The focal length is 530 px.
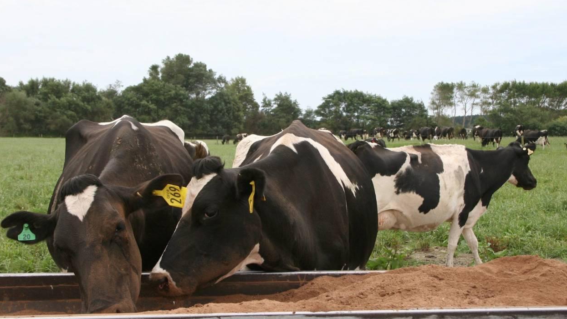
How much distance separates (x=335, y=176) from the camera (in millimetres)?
4793

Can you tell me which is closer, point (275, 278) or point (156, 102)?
point (275, 278)

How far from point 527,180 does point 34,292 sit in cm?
795

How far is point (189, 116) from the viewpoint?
2698 inches

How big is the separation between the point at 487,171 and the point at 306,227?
5.11m

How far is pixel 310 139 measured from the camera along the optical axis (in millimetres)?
4988

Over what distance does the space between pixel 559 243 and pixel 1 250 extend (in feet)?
23.9

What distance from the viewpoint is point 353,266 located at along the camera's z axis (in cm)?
494

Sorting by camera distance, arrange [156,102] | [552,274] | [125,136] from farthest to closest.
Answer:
[156,102] → [125,136] → [552,274]

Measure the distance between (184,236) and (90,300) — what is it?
28.4 inches

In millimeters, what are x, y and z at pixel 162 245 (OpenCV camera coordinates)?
(-1078, 773, 4771)

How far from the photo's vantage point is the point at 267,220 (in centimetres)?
375

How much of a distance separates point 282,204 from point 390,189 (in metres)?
3.64

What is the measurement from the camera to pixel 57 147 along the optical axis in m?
36.1

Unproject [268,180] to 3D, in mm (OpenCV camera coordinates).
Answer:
(-112, 157, 3985)

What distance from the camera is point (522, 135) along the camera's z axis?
40.2m

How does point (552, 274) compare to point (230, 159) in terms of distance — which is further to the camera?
point (230, 159)

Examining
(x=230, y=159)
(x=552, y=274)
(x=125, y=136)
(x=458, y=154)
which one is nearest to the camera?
(x=552, y=274)

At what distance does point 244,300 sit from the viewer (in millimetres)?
3197

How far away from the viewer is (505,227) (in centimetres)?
844

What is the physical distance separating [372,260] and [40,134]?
6874cm

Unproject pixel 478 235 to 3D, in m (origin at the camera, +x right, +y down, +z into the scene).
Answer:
(3.11, 1.20, 8.42)

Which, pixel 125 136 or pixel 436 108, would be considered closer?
pixel 125 136
